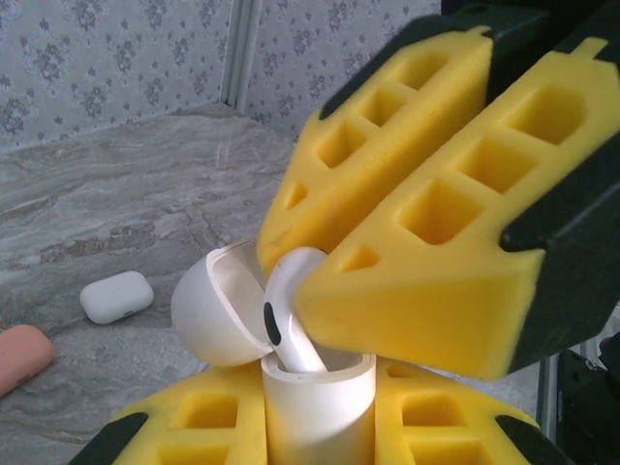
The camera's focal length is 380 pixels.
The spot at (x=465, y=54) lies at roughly 7.2 centimetres from the camera.
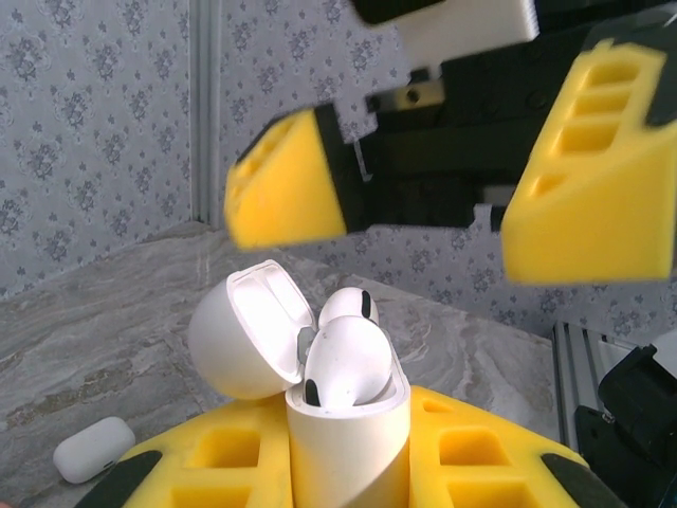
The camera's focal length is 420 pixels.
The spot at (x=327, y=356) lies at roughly 7.1 centimetres from the camera.
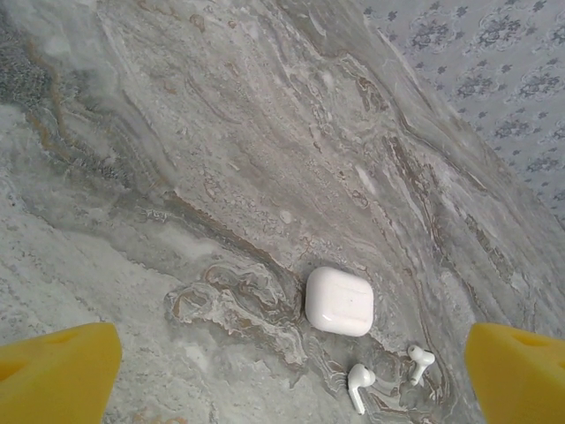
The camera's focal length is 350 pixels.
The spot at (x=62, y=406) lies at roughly 7.2 centimetres from the camera.
